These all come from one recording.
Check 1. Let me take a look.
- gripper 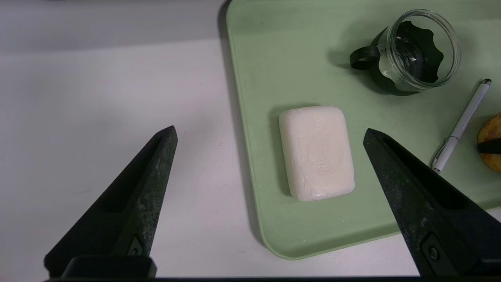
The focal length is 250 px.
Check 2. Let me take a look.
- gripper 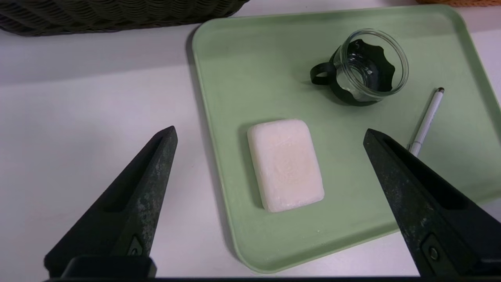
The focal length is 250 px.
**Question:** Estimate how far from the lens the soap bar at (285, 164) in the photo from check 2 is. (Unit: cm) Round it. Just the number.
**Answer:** 24

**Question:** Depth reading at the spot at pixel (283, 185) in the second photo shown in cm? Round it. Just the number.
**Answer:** 23

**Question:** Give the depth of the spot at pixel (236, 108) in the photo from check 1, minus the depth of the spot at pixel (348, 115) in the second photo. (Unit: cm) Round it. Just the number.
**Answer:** -5

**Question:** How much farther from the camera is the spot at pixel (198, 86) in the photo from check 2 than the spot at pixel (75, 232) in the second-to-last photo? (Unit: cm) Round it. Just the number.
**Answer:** 20

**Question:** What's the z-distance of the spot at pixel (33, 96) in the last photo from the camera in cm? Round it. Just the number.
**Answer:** 24

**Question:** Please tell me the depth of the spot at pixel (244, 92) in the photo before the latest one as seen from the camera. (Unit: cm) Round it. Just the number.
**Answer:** 25

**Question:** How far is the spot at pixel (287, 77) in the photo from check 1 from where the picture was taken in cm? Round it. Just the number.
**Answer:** 26

